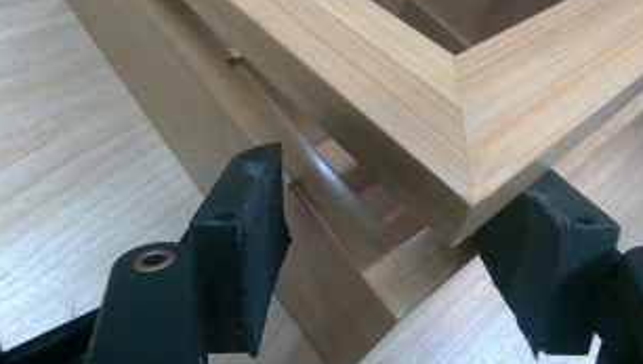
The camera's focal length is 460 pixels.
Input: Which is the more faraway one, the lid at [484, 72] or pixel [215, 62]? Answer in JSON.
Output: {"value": "pixel [215, 62]"}
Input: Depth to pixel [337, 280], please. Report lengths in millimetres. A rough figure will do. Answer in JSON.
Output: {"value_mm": 102}
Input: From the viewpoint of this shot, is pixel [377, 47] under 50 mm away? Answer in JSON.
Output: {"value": false}
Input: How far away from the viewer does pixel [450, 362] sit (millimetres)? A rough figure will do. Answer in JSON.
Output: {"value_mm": 165}
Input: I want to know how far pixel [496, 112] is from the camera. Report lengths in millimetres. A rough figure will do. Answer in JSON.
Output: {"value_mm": 76}
